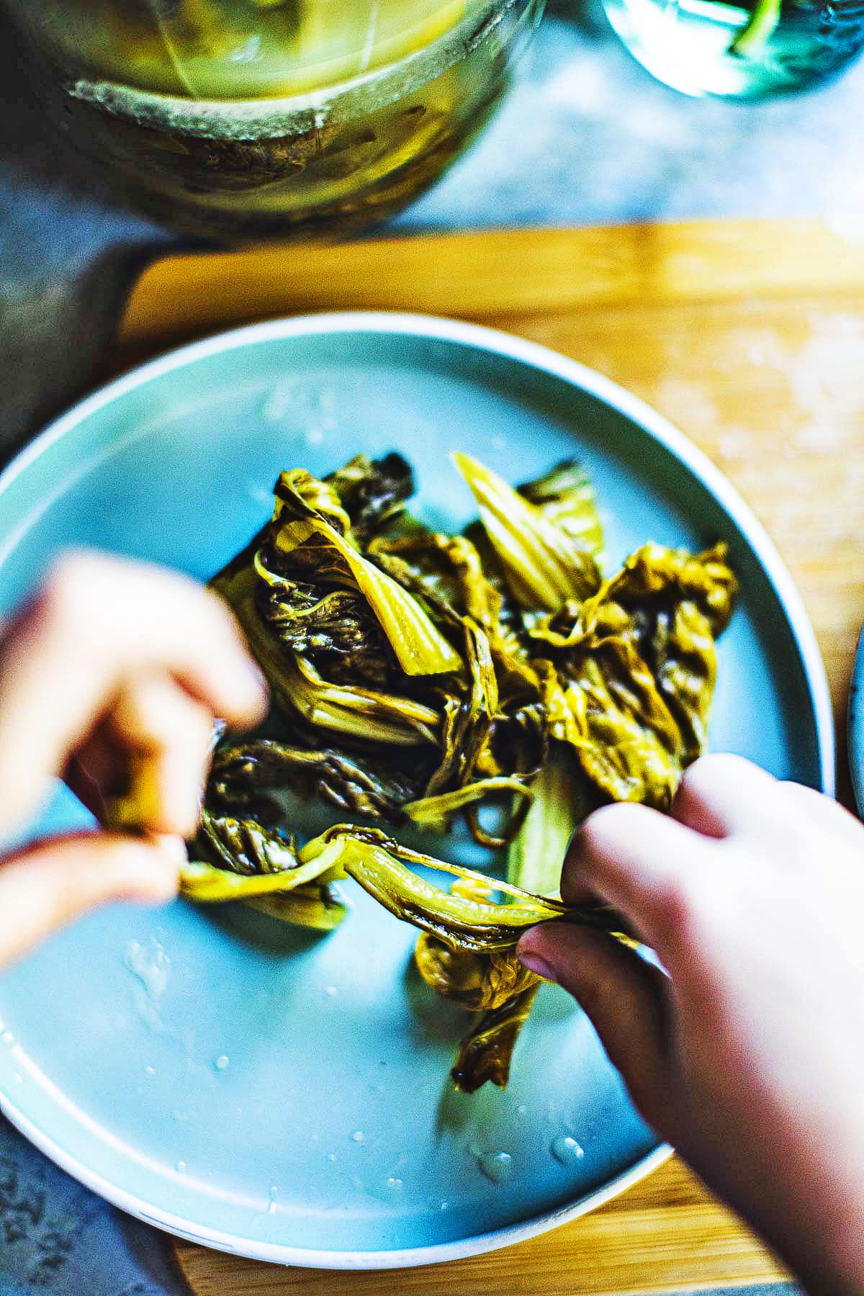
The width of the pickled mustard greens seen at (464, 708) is 145 mm.
